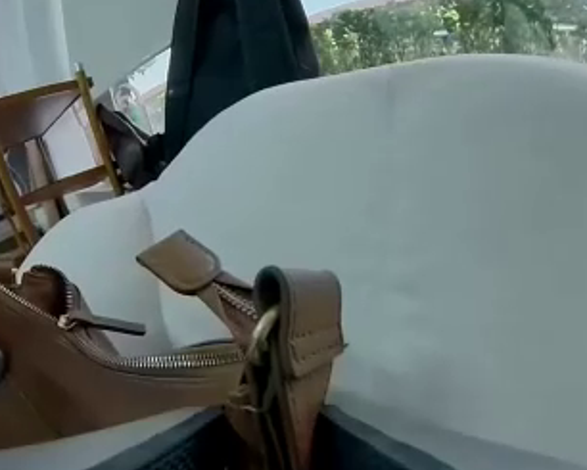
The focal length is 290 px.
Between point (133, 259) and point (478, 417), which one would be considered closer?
point (478, 417)

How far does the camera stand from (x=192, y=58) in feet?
1.62

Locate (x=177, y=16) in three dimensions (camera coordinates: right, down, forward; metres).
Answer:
(-0.236, -0.464, 0.511)

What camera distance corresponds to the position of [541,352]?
0.10m

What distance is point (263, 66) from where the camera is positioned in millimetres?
435

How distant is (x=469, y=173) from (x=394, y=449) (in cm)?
13.2

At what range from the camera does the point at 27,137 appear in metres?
0.79

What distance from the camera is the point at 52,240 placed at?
0.27 meters

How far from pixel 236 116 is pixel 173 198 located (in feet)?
0.31

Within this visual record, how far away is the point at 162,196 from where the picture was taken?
0.27 meters

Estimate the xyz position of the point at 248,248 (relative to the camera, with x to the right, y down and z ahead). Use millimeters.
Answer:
(-31, 9, 196)

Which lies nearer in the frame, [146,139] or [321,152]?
[321,152]

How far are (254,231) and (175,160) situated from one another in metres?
0.15

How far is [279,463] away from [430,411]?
0.08m

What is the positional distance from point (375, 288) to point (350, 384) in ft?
0.18

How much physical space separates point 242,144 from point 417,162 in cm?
13.7

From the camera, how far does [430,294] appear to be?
0.441 ft

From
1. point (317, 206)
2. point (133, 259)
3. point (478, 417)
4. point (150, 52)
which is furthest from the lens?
point (150, 52)

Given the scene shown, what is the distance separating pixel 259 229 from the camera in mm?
196

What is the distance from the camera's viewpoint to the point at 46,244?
0.891 feet

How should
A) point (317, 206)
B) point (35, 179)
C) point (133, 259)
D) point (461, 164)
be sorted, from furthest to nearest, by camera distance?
point (35, 179), point (133, 259), point (317, 206), point (461, 164)

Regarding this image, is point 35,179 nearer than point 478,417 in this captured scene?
No

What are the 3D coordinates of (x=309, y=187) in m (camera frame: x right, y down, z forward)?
(0.011, -0.031, 0.186)
